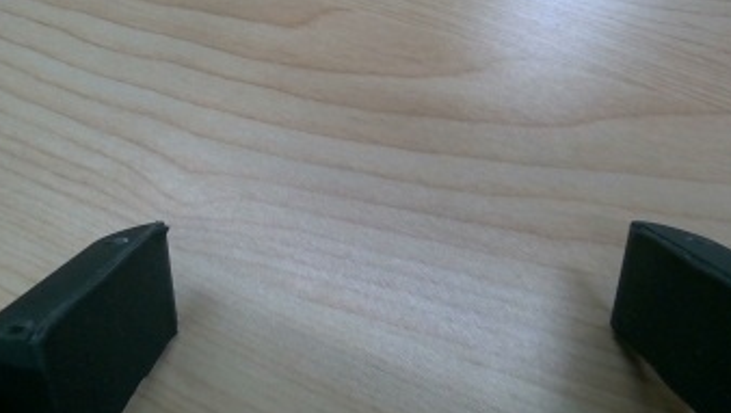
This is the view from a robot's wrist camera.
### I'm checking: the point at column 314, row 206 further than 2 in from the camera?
yes

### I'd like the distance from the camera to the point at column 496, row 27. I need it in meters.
0.138 m or so.

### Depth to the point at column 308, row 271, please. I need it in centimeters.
The point at column 308, row 271 sits about 10.2 cm away.

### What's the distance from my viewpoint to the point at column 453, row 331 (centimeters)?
Close to 9.7 cm.

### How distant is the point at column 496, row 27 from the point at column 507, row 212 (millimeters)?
About 61 mm, straight-line.

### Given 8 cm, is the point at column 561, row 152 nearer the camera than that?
no

